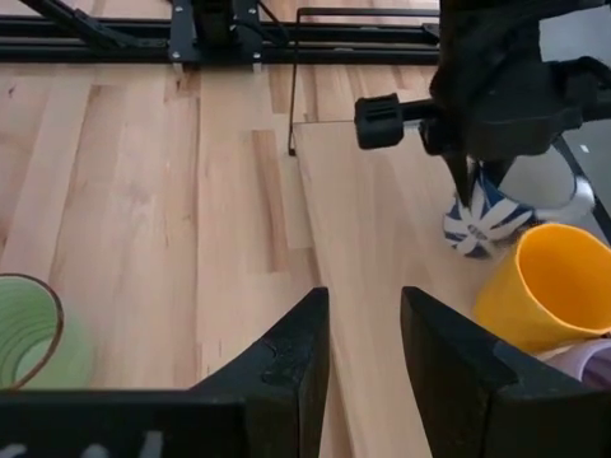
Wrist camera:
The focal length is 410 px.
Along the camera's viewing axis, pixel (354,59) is 0.614 m out.
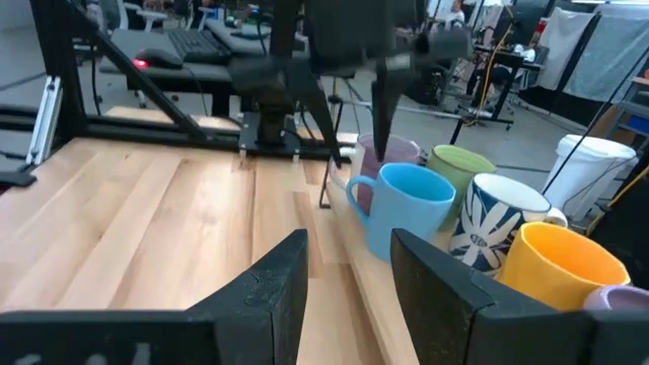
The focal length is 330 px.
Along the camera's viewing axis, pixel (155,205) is 0.478 m out.
